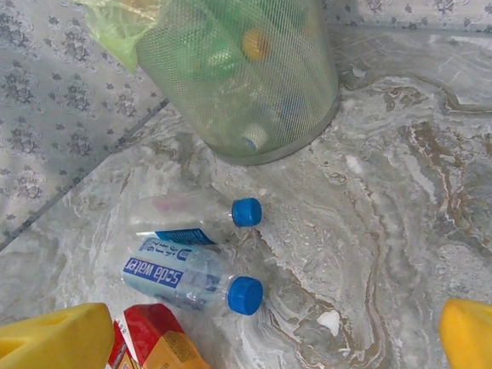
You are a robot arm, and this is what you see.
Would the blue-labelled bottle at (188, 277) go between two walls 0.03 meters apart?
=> No.
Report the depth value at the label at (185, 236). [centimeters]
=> 36.3 centimeters.
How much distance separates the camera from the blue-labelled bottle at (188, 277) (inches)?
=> 11.9 inches.
